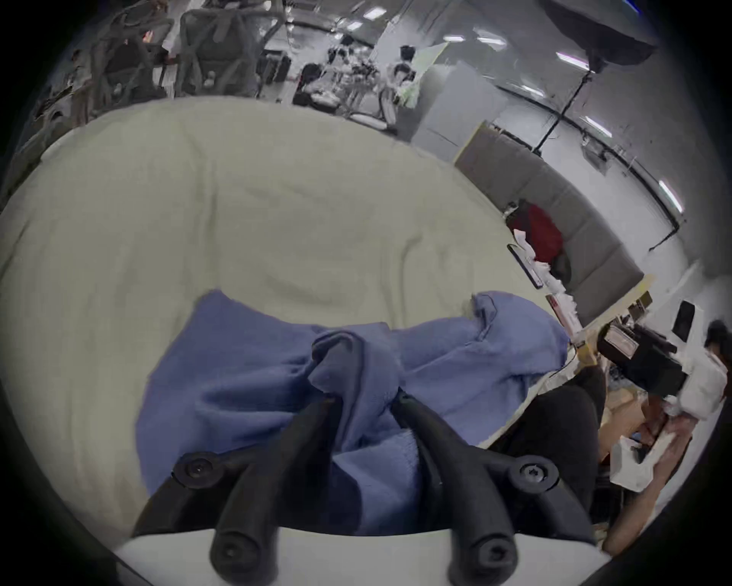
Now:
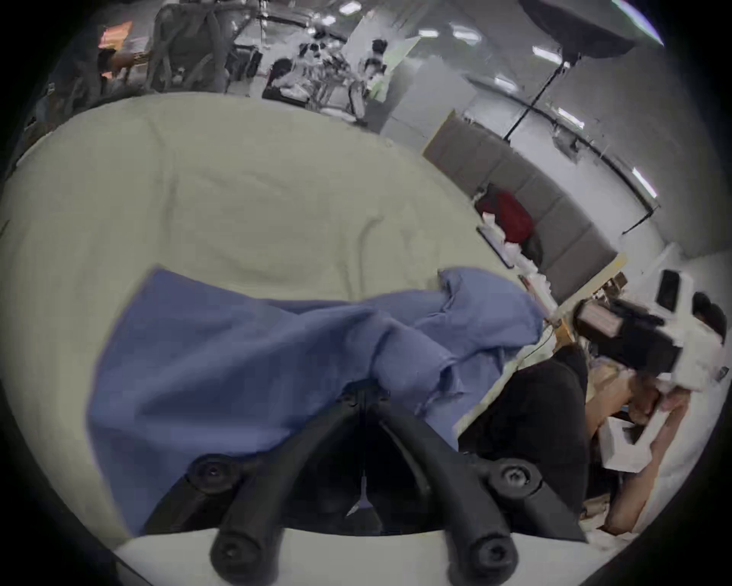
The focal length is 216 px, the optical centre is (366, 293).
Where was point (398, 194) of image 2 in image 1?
[433, 210]
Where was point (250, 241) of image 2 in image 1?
[293, 259]
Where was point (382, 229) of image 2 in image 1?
[421, 249]
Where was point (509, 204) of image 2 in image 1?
[540, 220]
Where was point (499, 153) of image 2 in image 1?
[530, 166]
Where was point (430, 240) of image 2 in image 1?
[465, 259]
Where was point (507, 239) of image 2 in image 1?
[537, 258]
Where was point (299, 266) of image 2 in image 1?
[342, 288]
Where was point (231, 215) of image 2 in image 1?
[273, 230]
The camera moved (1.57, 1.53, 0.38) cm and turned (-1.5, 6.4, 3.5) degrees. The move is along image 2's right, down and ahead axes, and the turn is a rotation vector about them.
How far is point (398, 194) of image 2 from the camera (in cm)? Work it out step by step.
Same point in image 1: (433, 210)
Lens distortion: too large to triangulate
Depth ≈ 41.3 cm
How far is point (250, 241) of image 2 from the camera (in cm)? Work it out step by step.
Same point in image 1: (293, 259)
Lens distortion: too large to triangulate
Depth ≈ 16.6 cm
